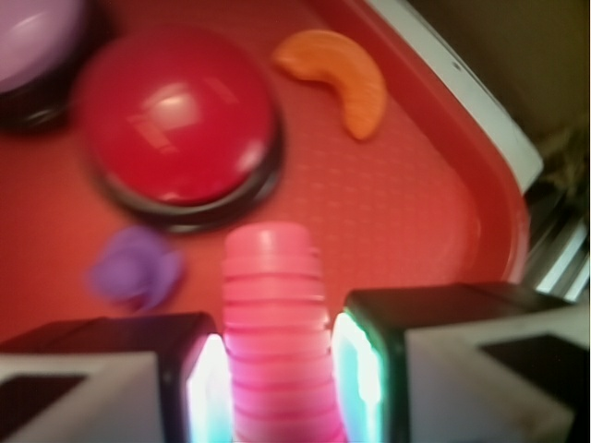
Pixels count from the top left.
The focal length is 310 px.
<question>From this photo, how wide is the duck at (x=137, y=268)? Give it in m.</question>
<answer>0.030 meters</answer>
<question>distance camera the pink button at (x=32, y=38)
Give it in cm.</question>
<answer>11.0 centimeters</answer>
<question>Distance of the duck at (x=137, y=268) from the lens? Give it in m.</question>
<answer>0.112 meters</answer>
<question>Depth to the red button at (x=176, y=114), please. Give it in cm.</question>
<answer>11.2 centimeters</answer>
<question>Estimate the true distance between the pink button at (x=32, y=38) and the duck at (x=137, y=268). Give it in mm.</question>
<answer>104 millimeters</answer>
